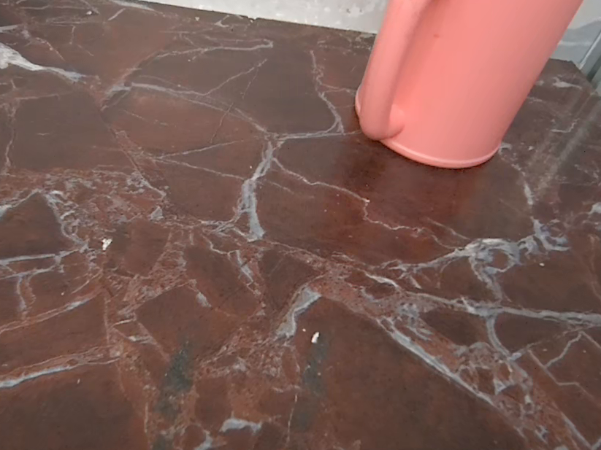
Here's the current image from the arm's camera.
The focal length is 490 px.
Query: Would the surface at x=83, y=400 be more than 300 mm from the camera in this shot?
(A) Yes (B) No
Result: B
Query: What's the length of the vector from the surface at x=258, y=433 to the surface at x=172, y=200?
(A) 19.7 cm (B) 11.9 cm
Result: B
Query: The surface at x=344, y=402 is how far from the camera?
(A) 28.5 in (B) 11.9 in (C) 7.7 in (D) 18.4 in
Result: C
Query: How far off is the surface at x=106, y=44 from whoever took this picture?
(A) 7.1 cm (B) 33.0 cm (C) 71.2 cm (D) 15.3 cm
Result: B
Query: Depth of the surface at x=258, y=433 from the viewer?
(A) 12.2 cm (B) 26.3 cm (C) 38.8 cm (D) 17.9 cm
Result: D
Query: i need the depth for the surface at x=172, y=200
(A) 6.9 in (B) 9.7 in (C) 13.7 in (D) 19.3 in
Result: B
